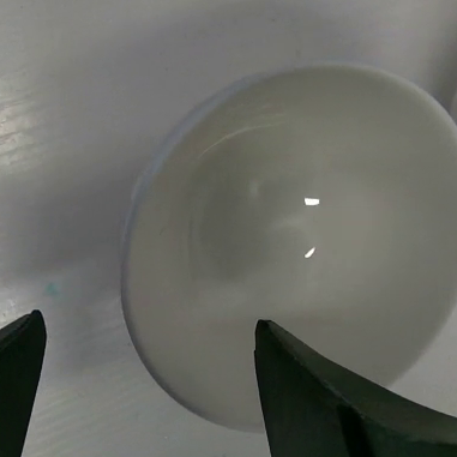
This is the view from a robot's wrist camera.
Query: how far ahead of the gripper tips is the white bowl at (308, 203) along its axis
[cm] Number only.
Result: 6.6
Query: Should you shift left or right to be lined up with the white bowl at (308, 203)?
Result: right
